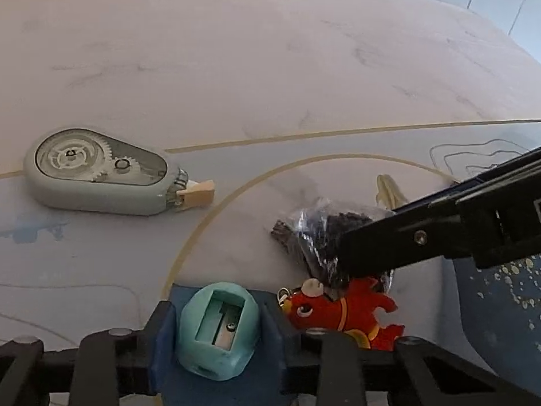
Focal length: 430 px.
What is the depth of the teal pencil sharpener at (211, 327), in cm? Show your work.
Real span ~ 2.7 cm
Opposite edges: (179, 317), (256, 342)
Span in the image = sqrt((256 - 179)**2 + (342 - 317)**2) = 81 px
Distance from the camera = focal length * real span / span in the image = 430 * 2.7 / 81 = 14.3 cm
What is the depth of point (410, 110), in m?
0.29
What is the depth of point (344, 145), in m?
0.25
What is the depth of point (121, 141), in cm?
21.2
